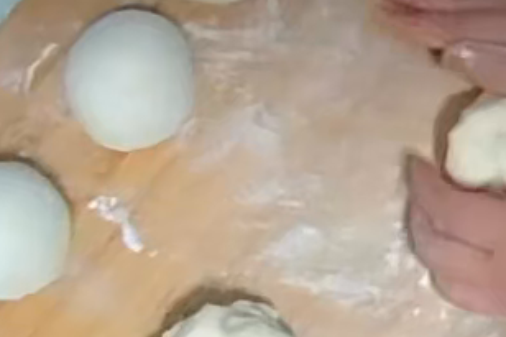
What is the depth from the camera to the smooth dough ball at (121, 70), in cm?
42.1
